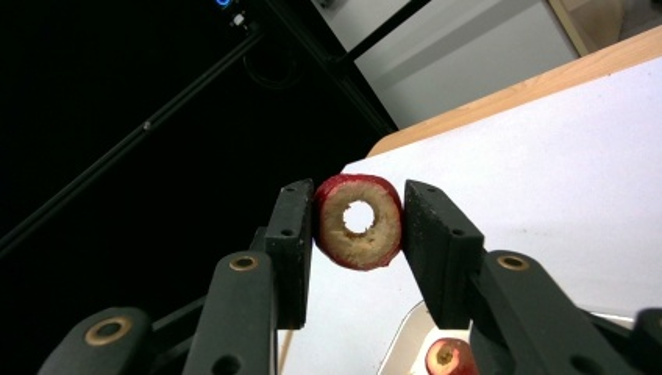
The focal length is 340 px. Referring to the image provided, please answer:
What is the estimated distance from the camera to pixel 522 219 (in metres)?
0.247

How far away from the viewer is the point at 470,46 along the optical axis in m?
1.436

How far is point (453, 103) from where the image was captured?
164.1 centimetres

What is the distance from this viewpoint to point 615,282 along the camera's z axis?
0.568 ft

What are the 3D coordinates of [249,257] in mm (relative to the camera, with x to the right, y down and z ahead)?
(-17, 14, 70)

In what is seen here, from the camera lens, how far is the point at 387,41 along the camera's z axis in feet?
5.282

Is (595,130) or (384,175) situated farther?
(384,175)

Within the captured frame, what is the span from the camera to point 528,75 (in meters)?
1.395

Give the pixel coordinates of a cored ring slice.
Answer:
(359, 221)

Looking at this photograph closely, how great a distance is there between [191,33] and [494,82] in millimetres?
1277

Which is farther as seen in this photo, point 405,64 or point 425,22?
point 405,64

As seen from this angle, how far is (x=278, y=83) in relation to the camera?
1.490 metres

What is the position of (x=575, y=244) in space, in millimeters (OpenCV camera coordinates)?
(148, 35, 204)

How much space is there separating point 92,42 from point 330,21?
1.002 meters

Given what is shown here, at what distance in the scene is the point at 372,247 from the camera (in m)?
0.091

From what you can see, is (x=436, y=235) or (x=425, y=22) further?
(x=425, y=22)

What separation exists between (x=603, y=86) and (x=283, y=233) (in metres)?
0.339

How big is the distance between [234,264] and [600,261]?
207 millimetres
